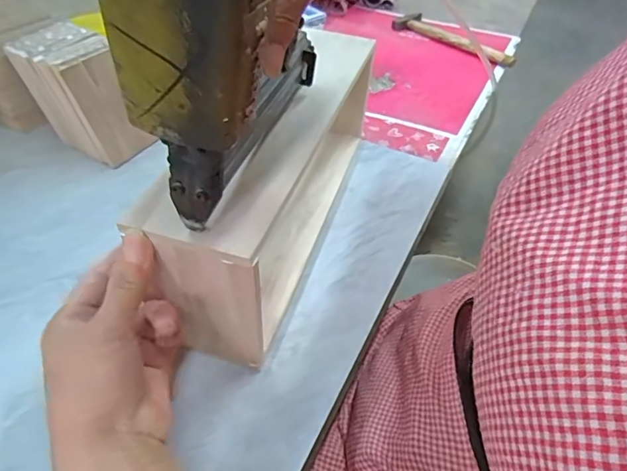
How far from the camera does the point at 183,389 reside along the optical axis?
0.33m

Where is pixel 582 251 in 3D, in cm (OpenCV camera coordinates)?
(9.6, 0.6, 16.3)

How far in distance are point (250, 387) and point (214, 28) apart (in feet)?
0.82

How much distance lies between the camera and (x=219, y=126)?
0.657 feet

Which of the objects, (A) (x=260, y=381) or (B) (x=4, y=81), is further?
(B) (x=4, y=81)

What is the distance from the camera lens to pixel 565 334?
0.15m

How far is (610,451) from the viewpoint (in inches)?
4.77

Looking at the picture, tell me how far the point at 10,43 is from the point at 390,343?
508 mm

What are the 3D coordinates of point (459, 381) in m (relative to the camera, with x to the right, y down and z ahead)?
(0.100, 0.100, 0.312)

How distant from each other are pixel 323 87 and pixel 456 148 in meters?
0.25

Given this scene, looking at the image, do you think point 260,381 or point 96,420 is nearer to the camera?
point 96,420

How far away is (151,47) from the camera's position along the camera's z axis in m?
0.18

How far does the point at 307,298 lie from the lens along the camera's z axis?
0.40 metres

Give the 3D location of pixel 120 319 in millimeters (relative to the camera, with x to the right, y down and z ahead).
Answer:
(-108, 47, 257)

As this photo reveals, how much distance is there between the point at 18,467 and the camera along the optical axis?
291mm

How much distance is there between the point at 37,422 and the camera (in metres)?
0.31

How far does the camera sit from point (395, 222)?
0.47 metres

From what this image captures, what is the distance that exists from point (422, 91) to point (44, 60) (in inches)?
19.81

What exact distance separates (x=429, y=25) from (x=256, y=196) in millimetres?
748

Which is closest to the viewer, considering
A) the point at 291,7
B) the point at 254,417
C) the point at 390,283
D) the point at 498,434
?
the point at 498,434

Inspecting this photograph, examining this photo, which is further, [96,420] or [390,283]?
[390,283]

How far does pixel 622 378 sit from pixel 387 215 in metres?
0.35

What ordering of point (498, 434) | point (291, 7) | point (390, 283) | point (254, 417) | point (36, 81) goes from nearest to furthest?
point (498, 434) < point (291, 7) < point (254, 417) < point (390, 283) < point (36, 81)
